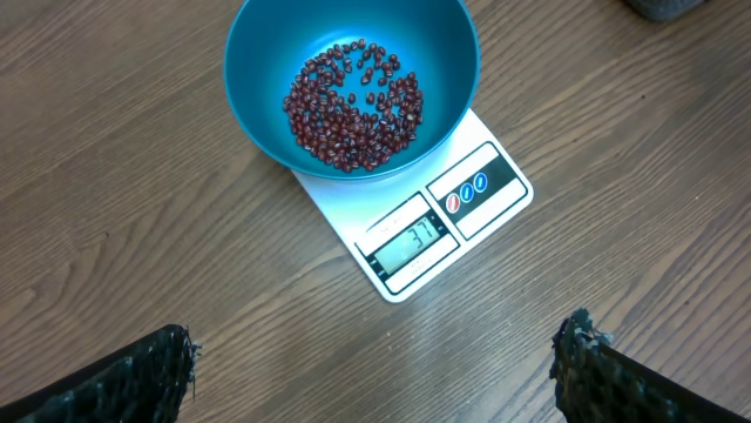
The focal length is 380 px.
- The blue bowl @ x=285, y=29 is how far from the camera?
- The blue bowl @ x=285, y=29 sits about 0.290 meters away.
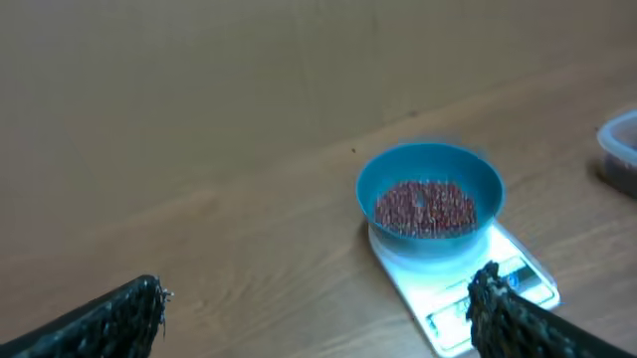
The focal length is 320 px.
- The scale @ x=430, y=279 is how far from the camera?
- The scale @ x=430, y=279 sits about 0.378 meters away.
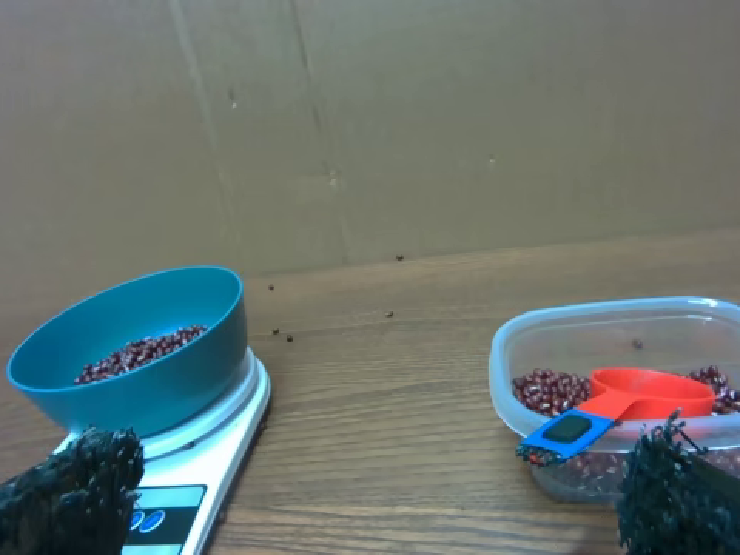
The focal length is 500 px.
- The scale @ x=198, y=454 is how far from the camera?
- The scale @ x=198, y=454 sits about 0.345 meters away.
